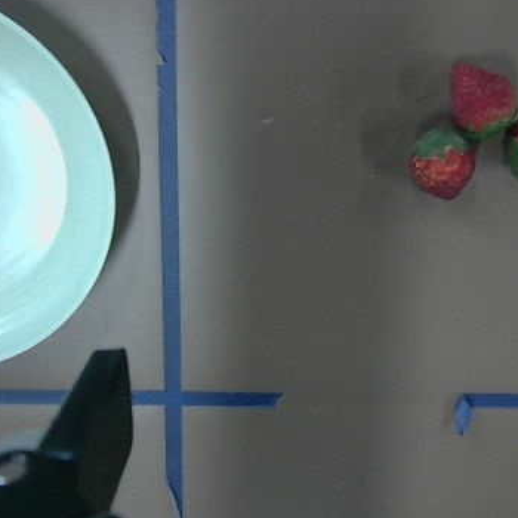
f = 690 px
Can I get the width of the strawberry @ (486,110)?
29mm
